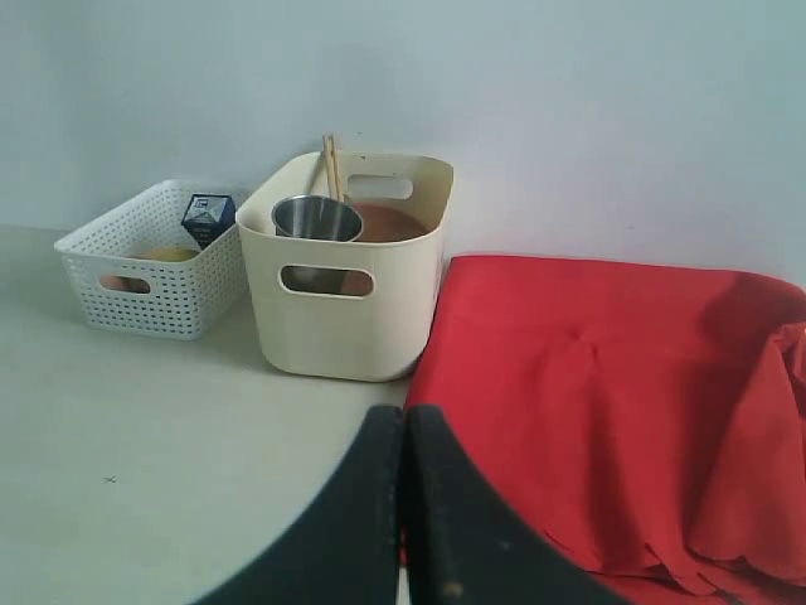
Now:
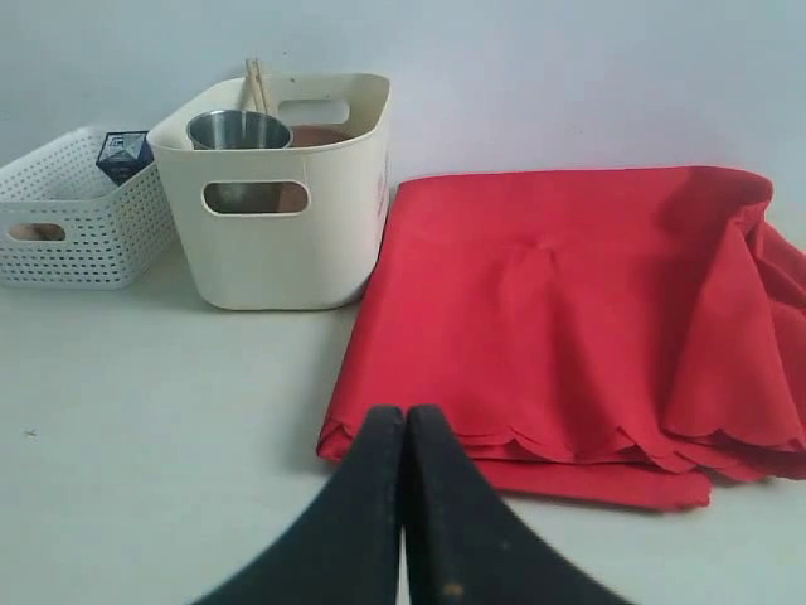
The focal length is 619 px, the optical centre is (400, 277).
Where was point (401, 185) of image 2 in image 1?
[453, 259]
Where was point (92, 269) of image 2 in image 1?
[169, 320]
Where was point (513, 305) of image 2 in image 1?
[553, 400]
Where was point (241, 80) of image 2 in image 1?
[317, 154]
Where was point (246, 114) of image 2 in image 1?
[324, 200]
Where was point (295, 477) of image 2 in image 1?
hidden
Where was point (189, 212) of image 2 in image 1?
[265, 286]
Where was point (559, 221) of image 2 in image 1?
[603, 313]
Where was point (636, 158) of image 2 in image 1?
[683, 257]
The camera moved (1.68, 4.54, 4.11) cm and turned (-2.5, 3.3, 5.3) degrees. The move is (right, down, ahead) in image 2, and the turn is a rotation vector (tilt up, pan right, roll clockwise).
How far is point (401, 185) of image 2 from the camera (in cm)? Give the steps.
Match in image 1: (453, 259)
Lens distortion: small
Corrected for the turn = (453, 259) rotated by (2.5, -3.3, -5.3) degrees = (414, 229)
Disparity in y = 229 - 185 = 44 px
Pixels from centre = 229 - 277 = -48 px
Depth = (focal length · move down - pixels from centre · move ahead) / disparity = (619 · 4.54 - (-48) · 4.11) / 44 = (2810.26 - (-197.28)) / 44 = 3007.54 / 44 = 68.4 cm
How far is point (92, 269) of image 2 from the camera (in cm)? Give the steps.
Match in image 1: (169, 320)
Lens distortion: small
Corrected for the turn = (169, 320) rotated by (2.5, -3.3, -5.3) degrees = (132, 317)
Disparity in y = 317 - 269 = 48 px
Pixels from centre = 317 - 277 = 40 px
Depth = (focal length · move down - pixels from centre · move ahead) / disparity = (619 · 4.54 - 40 · 4.11) / 48 = (2810.26 - 164.4) / 48 = 2645.86 / 48 = 55.1 cm
